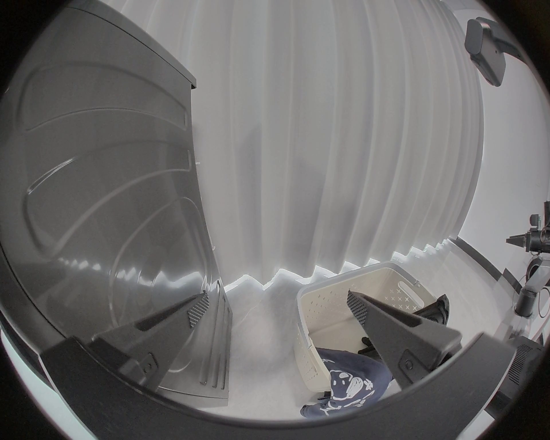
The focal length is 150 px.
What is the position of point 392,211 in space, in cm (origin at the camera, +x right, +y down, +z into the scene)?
(66.8, -4.5, 71.6)

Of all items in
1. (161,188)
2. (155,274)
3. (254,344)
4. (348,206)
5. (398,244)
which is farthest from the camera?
(398,244)

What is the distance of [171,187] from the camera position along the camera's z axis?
8.30 inches

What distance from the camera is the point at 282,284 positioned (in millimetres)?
771

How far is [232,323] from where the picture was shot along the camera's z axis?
0.561 meters

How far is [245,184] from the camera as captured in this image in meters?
0.549

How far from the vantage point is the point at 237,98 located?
16.31 inches

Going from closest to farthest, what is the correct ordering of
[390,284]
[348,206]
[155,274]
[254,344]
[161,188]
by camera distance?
[155,274]
[161,188]
[390,284]
[254,344]
[348,206]

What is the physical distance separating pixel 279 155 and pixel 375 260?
0.914 meters

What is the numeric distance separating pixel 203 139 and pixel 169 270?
0.410 meters

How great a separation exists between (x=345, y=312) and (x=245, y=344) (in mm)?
415

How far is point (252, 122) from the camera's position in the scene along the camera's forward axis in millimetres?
421

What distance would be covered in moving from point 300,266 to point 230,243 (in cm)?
38.3

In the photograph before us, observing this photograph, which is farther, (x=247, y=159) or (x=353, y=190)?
(x=353, y=190)

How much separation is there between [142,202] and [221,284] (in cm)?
42.4

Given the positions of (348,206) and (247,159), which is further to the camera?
(348,206)

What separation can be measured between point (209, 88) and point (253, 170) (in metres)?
0.316

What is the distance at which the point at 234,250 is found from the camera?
2.246 feet

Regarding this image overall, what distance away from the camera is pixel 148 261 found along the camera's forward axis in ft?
0.481

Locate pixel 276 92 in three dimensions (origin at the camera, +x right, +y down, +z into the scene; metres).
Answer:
(0.005, -0.408, 0.391)

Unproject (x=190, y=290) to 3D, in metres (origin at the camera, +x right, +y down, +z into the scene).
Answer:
(-0.164, 0.138, 0.252)

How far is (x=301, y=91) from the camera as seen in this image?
1.402ft

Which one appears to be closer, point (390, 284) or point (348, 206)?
point (390, 284)
